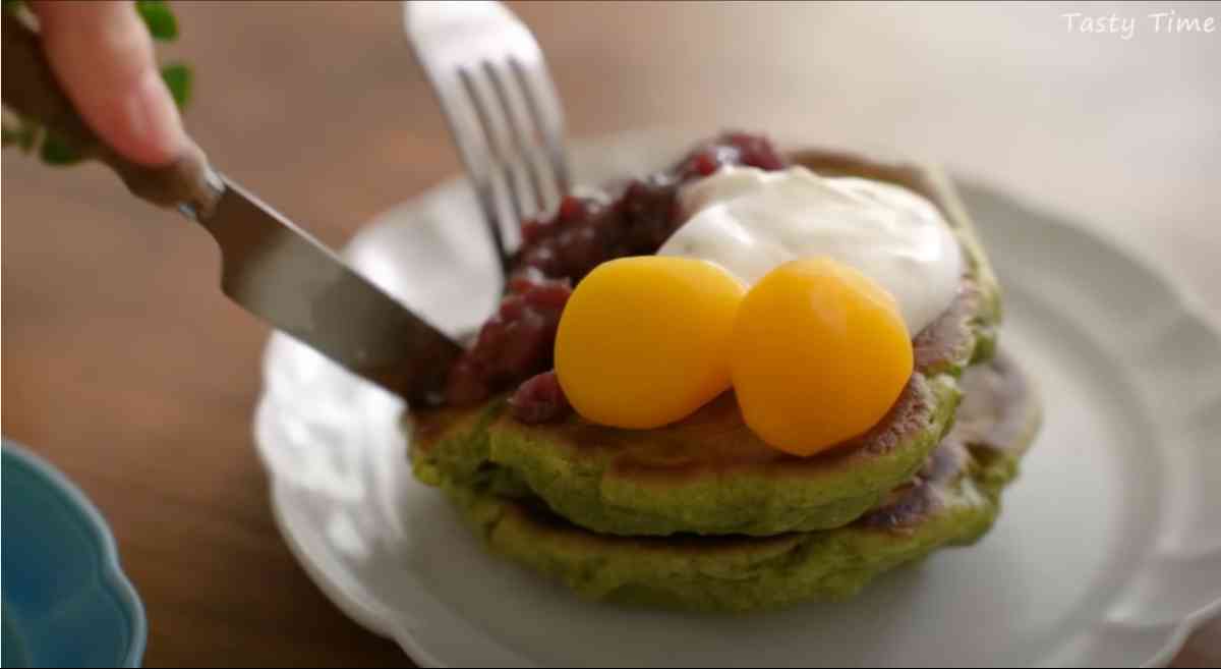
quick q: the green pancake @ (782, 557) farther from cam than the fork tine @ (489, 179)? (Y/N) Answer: N
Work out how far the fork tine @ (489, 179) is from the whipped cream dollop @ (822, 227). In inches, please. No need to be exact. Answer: 4 inches
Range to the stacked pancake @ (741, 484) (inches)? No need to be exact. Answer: 11 inches
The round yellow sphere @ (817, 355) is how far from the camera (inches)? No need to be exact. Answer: 11 inches
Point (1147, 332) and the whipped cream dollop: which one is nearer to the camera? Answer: the whipped cream dollop
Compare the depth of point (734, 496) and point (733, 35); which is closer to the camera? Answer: point (734, 496)
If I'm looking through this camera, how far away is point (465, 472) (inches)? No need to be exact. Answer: 12 inches
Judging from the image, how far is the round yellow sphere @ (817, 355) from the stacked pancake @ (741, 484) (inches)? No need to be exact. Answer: 1 inch
